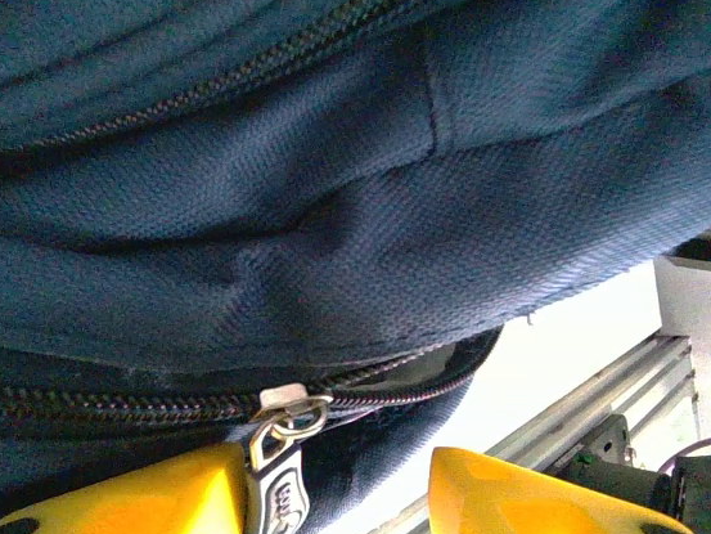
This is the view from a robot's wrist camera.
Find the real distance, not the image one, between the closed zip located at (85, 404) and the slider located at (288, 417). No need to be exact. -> That's roughly 3 centimetres.
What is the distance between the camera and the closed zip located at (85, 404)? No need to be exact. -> It's about 7 centimetres away.
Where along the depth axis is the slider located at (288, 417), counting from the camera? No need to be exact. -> Around 8 centimetres.
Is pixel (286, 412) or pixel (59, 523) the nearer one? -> Pixel (59, 523), it seems.
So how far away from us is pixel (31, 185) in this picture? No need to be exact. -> Maybe 6 centimetres.
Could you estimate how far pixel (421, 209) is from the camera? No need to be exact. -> 7 centimetres.
